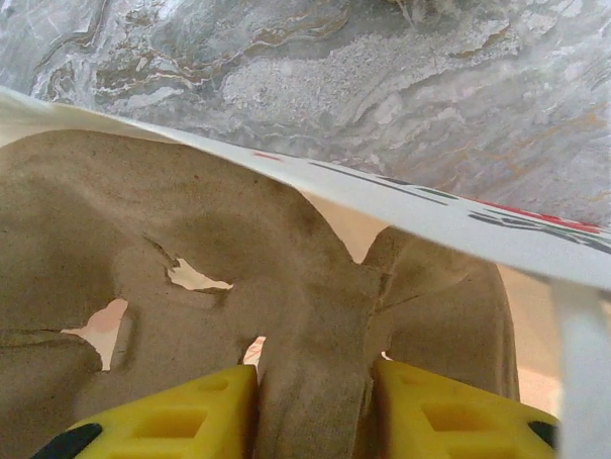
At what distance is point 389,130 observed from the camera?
0.970 feet

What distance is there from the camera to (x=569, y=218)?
25.3cm

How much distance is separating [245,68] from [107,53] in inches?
6.58

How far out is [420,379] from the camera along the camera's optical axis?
7.9 centimetres

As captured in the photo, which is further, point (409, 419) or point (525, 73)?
point (525, 73)

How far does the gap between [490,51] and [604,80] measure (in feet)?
0.231

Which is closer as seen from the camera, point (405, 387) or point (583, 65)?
point (405, 387)

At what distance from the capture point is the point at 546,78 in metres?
0.251

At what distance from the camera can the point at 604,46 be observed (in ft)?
0.779

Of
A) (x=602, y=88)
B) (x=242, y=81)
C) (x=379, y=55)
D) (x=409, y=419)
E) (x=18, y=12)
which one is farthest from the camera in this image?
(x=18, y=12)

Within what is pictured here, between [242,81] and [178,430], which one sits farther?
[242,81]

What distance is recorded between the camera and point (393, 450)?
0.229 feet

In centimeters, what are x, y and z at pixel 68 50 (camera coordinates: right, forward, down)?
(-25.4, 42.4, -19.2)

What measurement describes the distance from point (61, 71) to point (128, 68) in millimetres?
100

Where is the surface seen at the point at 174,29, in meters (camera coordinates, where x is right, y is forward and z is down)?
(-0.121, 0.365, -0.184)

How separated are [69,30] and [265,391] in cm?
48.5

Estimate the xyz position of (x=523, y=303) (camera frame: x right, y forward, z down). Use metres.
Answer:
(0.150, 0.267, 0.051)

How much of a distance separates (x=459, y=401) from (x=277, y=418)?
0.033 meters

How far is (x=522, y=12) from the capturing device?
0.830 ft

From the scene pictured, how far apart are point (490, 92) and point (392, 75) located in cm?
7.0

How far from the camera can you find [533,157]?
259 mm

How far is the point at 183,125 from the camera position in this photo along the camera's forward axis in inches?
14.65

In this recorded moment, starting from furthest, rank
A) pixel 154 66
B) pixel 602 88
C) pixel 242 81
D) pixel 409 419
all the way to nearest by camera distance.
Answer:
1. pixel 154 66
2. pixel 242 81
3. pixel 602 88
4. pixel 409 419
